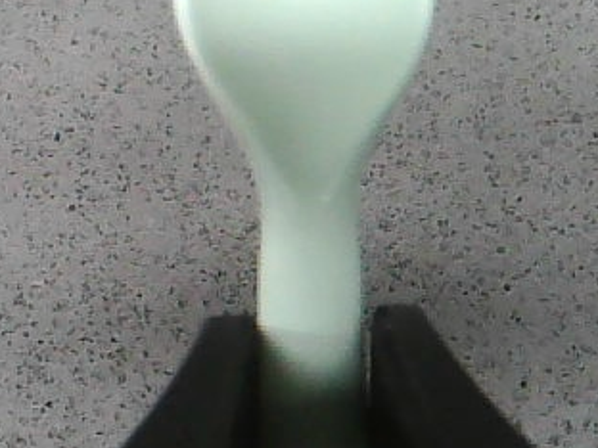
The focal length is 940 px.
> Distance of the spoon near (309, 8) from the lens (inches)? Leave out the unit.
6.2
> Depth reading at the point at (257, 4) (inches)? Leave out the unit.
6.1
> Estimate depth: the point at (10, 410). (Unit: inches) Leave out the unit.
13.5
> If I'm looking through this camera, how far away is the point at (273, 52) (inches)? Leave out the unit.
5.0
